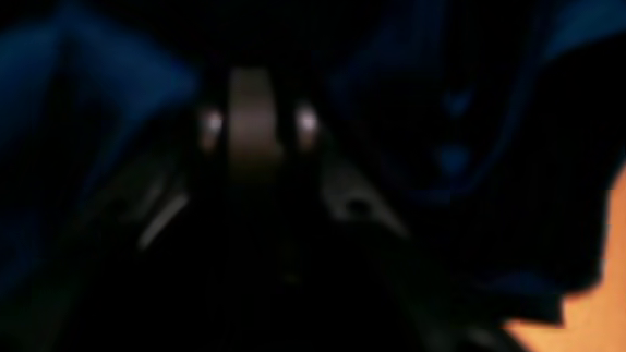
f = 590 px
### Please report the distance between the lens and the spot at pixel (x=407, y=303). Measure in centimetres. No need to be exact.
The depth is 7 centimetres.

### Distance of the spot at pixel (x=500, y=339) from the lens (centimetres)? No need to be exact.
Around 7 centimetres.

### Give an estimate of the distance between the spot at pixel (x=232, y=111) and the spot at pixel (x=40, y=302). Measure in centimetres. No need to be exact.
About 5 centimetres.

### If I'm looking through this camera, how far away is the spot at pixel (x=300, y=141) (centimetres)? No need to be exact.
10 centimetres from the camera.

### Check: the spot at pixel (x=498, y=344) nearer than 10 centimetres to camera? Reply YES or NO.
YES

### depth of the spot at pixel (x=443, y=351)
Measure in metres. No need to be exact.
That's 0.07 metres.

